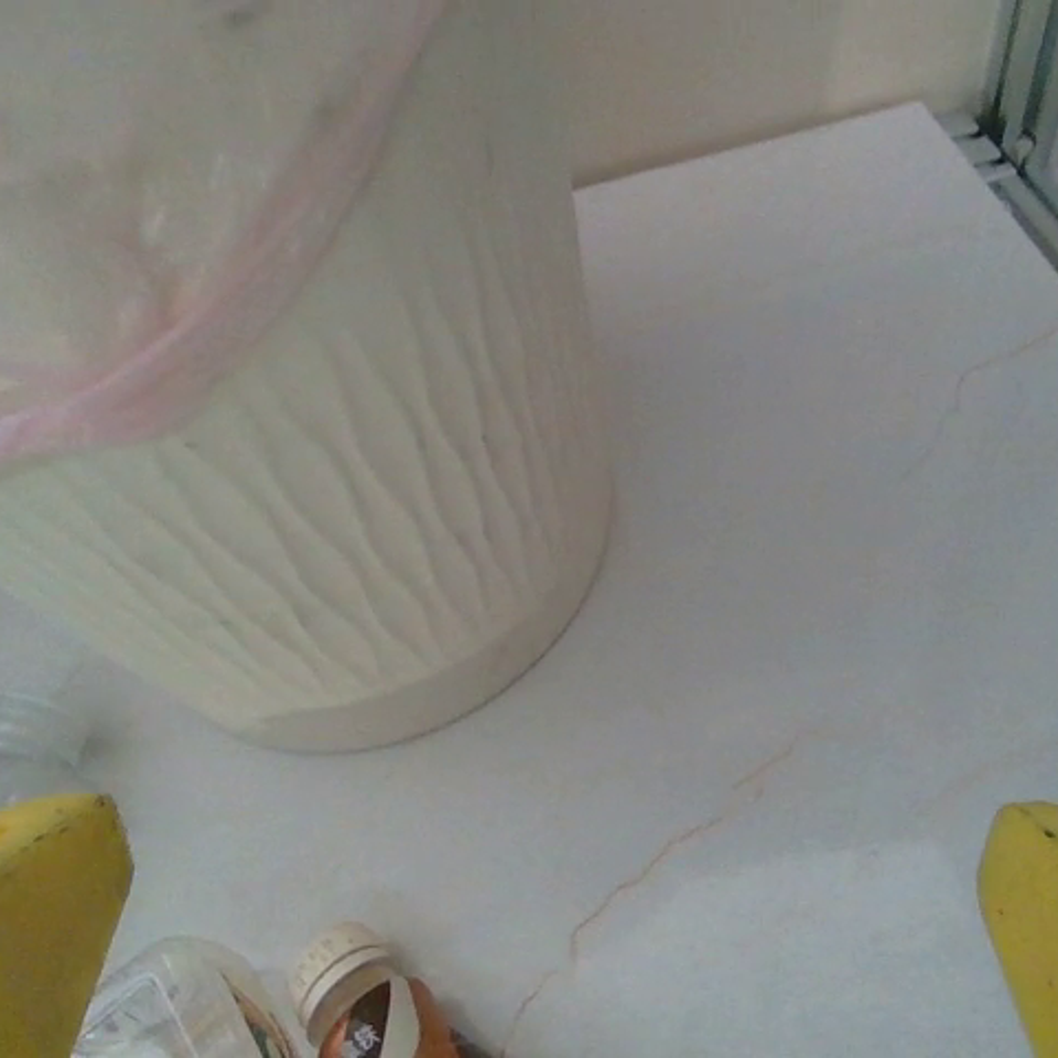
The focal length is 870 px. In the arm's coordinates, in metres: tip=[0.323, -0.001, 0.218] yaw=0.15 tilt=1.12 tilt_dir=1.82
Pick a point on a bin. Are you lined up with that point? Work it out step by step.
Bin: pixel (347, 530)
Spot straight below the gripper: (688, 1054)
Error right in the picture ~ -0.070 m
Error up in the picture ~ 0.108 m
Picture right, in the arm's axes = (cos(yaw), sin(yaw)) = (cos(0.15), sin(0.15)) = (0.989, 0.149)
Picture up, in the arm's axes = (-sin(yaw), cos(yaw)) = (-0.149, 0.989)
Move = error right * picture right + error up * picture up = -0.070 * (0.989, 0.149) + 0.108 * (-0.149, 0.989) = (-0.085, 0.096) m
Goal = tip + move = (0.323, -0.001) + (-0.085, 0.096) = (0.238, 0.095) m
Length of the move = sqrt((-0.085)**2 + 0.096**2) = 0.128 m
Lined up (within 0.02 m)? 0.128 >= 0.02, so no
